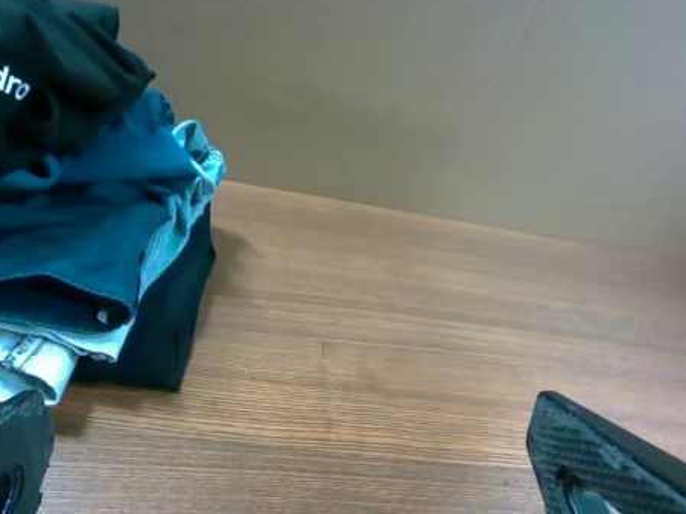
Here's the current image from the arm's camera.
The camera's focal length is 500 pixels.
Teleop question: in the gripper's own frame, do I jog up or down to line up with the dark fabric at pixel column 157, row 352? down
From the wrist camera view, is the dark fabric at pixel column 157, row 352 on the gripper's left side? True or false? true
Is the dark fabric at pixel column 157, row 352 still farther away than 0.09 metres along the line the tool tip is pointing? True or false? true
